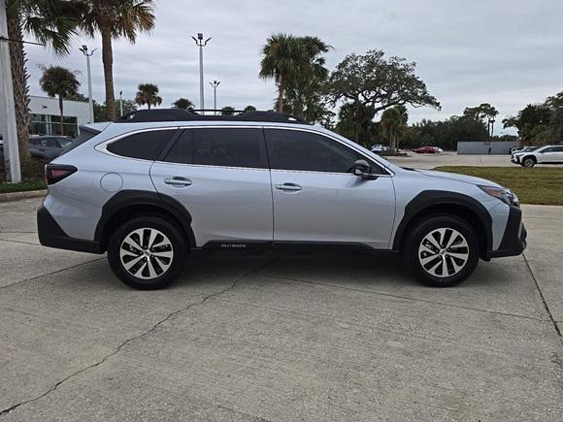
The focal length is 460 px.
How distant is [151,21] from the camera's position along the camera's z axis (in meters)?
16.1

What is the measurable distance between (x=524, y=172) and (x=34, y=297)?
2419cm

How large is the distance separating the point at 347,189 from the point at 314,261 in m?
1.50

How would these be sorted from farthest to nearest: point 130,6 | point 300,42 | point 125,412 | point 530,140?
point 530,140 → point 300,42 → point 130,6 → point 125,412

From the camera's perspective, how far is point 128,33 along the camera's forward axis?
16.1m

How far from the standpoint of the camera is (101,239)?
462cm

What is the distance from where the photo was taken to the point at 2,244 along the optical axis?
21.8ft

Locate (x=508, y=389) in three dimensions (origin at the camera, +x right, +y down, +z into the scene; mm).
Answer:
(1426, 1123, 2892)

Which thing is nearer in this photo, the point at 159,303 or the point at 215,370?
the point at 215,370

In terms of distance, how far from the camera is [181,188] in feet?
14.9

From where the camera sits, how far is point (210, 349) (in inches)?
134

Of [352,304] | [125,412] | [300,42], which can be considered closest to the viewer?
[125,412]

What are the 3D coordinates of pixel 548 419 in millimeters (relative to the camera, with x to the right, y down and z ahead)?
(1507, 1175, 2591)

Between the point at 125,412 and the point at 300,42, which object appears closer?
the point at 125,412

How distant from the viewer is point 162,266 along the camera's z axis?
460cm

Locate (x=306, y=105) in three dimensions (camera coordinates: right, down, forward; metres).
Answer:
(2.40, -10.25, 44.26)

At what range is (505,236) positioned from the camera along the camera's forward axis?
465 centimetres

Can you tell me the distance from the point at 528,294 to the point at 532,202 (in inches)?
301

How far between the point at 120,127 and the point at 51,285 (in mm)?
1814

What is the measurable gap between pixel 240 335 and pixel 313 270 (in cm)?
191

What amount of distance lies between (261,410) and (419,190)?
2780 millimetres

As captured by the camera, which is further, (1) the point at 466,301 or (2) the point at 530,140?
(2) the point at 530,140

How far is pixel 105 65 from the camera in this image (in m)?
16.5
